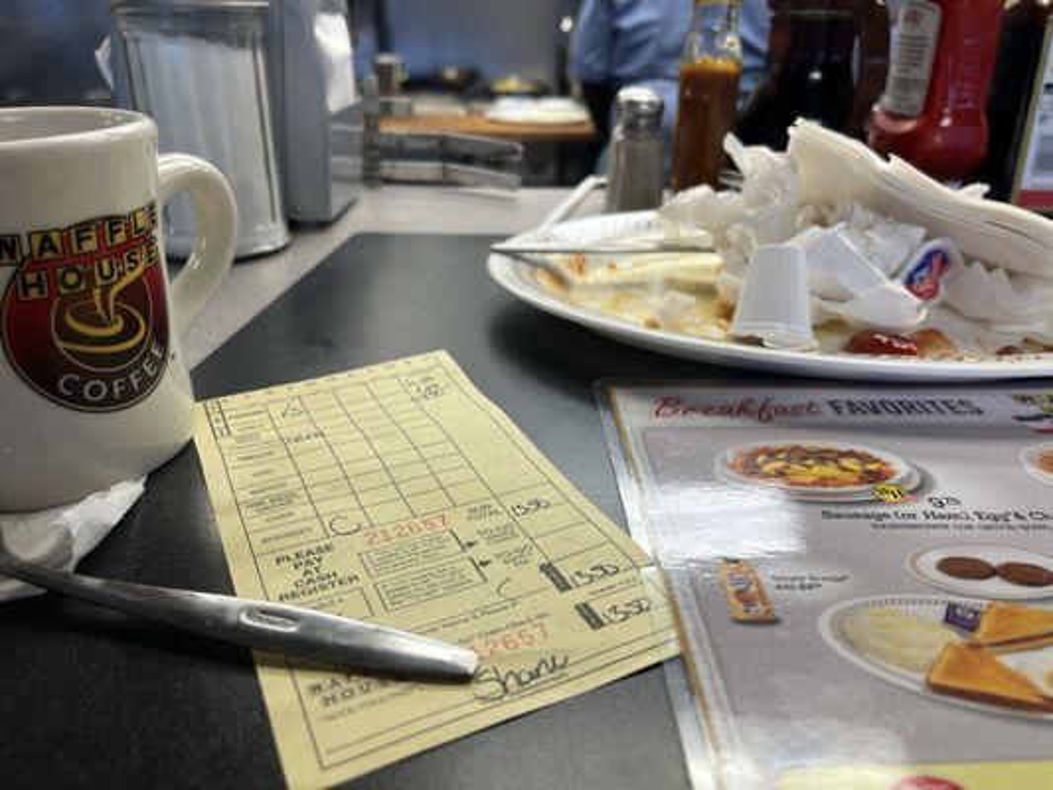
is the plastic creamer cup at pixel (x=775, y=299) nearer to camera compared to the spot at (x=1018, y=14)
yes

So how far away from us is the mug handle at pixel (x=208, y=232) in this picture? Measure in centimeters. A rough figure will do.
approx. 43 cm

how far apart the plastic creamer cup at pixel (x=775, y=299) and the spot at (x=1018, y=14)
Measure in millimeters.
approx. 246 mm

